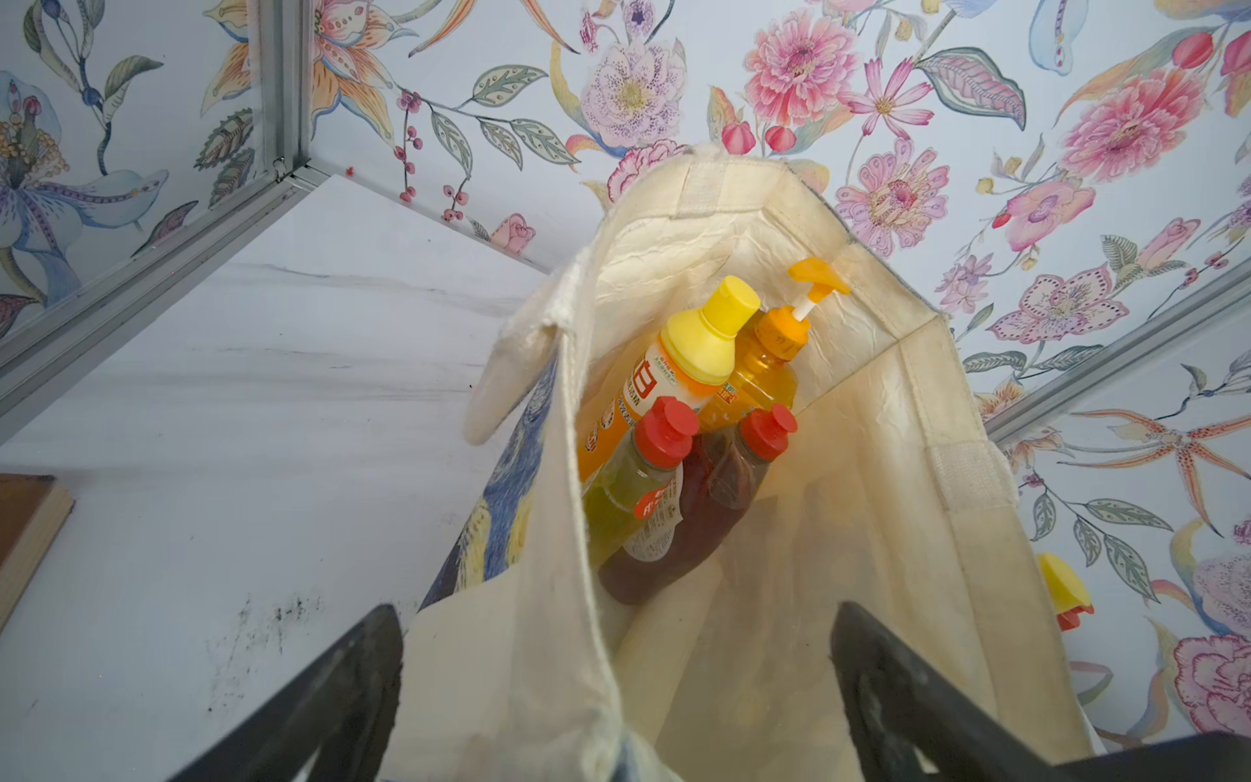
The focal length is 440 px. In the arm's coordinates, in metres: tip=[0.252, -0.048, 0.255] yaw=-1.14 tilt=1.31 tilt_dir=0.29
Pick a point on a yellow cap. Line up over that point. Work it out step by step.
Yellow cap: pixel (1066, 588)
Where the gripper would land: (412, 779)
Gap right in the image ≈ 0.279 m
Gap up in the image ≈ 0.064 m
Image right, in the arm's axes = (cos(yaw), sin(yaw)) = (cos(-1.14), sin(-1.14)) = (0.418, -0.909)
Image up, in the arm's axes = (-sin(yaw), cos(yaw)) = (0.909, 0.418)
Move = gap right × image right + gap up × image up = 0.279 × (0.418, -0.909) + 0.064 × (0.909, 0.418) = (0.175, -0.227) m
Goal = tip + move = (0.252, -0.048) + (0.175, -0.227) = (0.427, -0.275) m
Length of the move = √(0.175² + (-0.227)²) = 0.287 m
Lined up already (within 0.02 m)? 0.287 ≥ 0.02, so no
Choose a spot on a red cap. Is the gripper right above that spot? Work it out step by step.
Red cap: pixel (666, 430)
Where the gripper would land: (412, 779)
Gap right in the image ≈ 0.051 m
Gap up in the image ≈ 0.106 m
Image right, in the arm's axes = (cos(yaw), sin(yaw)) = (cos(-1.14), sin(-1.14)) = (0.418, -0.909)
Image up, in the arm's axes = (-sin(yaw), cos(yaw)) = (0.909, 0.418)
Move = gap right × image right + gap up × image up = 0.051 × (0.418, -0.909) + 0.106 × (0.909, 0.418) = (0.118, -0.002) m
Goal = tip + move = (0.252, -0.048) + (0.118, -0.002) = (0.370, -0.050) m
Length of the move = √(0.118² + (-0.002)²) = 0.118 m
Lined up (within 0.02 m)? 0.118 ≥ 0.02, so no
